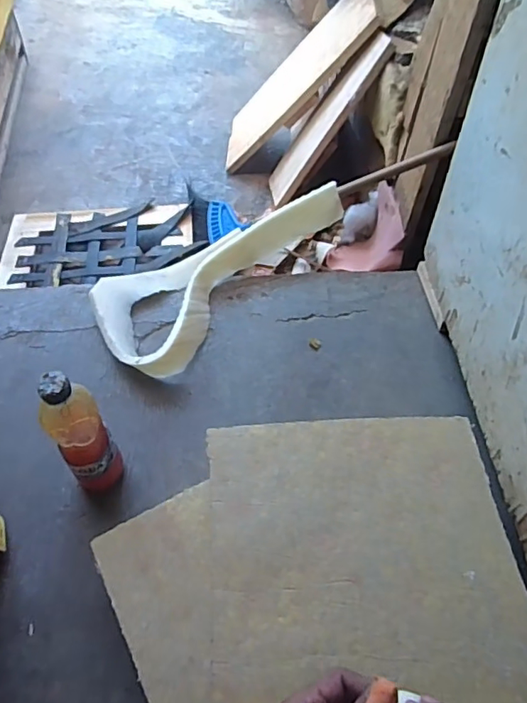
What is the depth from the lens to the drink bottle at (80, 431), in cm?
64.2
